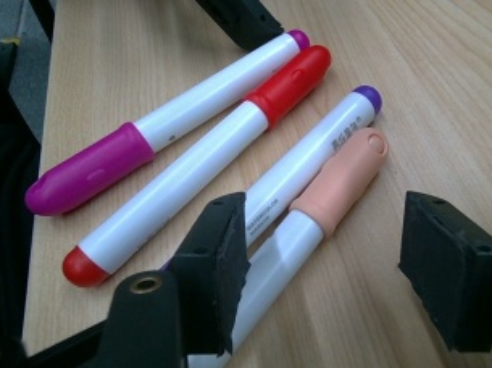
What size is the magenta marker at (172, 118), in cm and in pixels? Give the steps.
Actual span ≈ 13.2 cm
Opposite edges: (29, 209), (305, 35)
Span in the image = √((305 − 29)² + (209 − 35)²) = 326 px
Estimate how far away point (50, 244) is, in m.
0.130
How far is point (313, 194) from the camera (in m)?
0.122
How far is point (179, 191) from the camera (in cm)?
12.7
